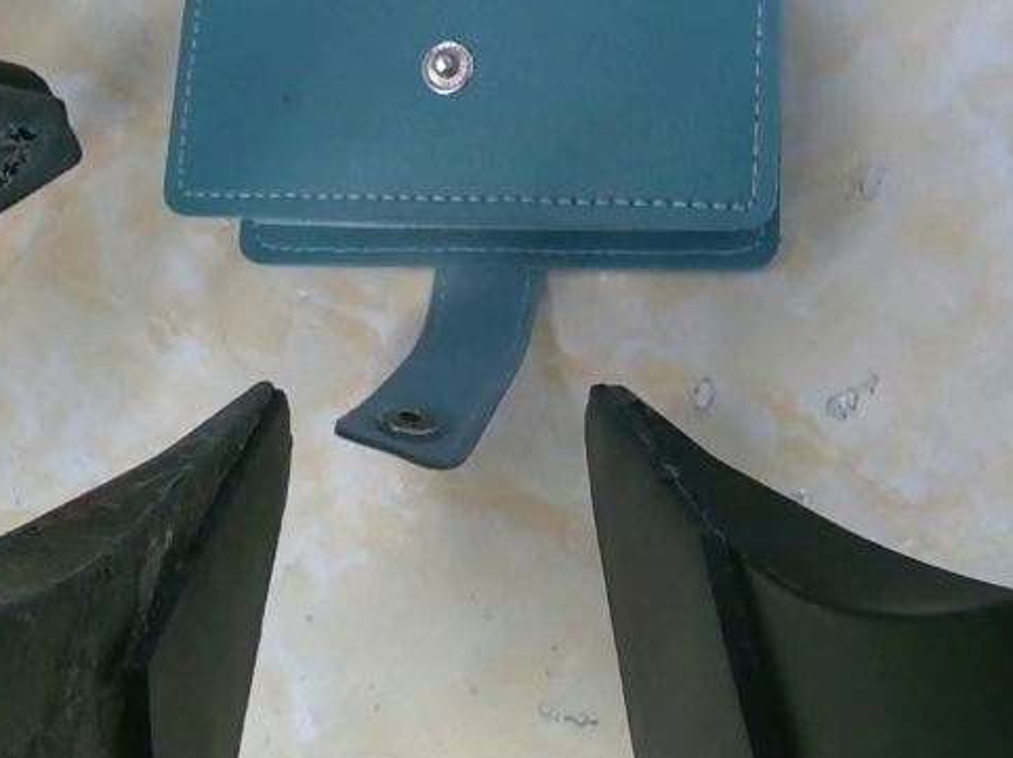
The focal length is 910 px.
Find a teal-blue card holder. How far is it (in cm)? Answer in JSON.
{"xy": [480, 85], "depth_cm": 14.7}
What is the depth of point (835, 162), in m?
0.160
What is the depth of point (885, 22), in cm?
15.7
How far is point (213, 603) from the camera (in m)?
0.101
